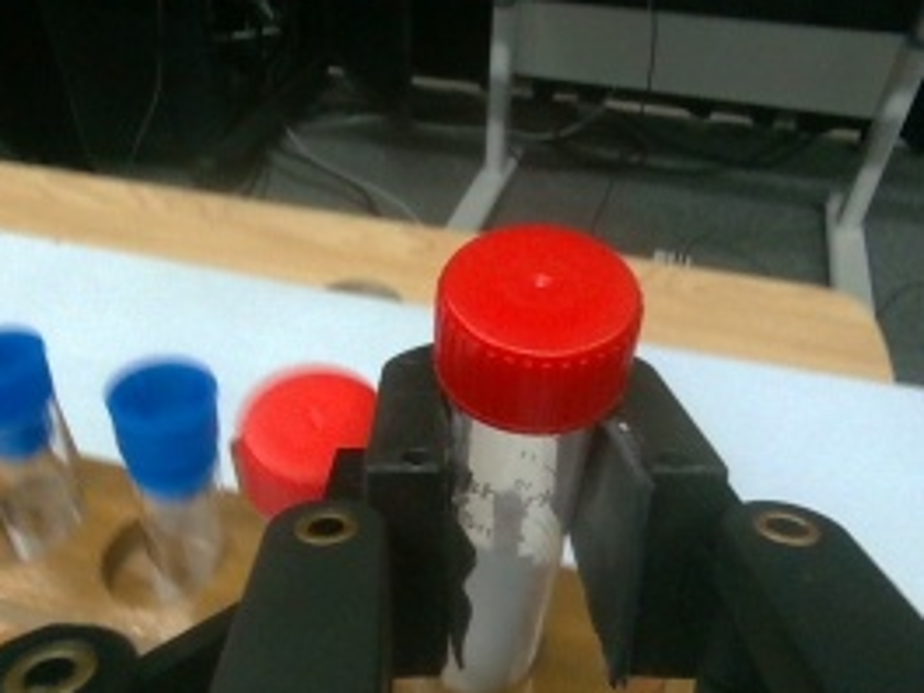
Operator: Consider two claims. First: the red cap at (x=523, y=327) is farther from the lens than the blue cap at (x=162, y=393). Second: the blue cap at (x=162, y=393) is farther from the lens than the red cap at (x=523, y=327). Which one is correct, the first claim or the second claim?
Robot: The second claim.
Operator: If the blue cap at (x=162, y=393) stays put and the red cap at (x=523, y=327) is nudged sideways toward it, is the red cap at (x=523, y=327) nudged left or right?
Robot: Left.
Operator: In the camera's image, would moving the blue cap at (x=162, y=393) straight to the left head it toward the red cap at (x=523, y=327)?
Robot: No.
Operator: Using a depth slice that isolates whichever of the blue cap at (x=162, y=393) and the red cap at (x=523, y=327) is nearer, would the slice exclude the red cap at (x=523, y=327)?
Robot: No.
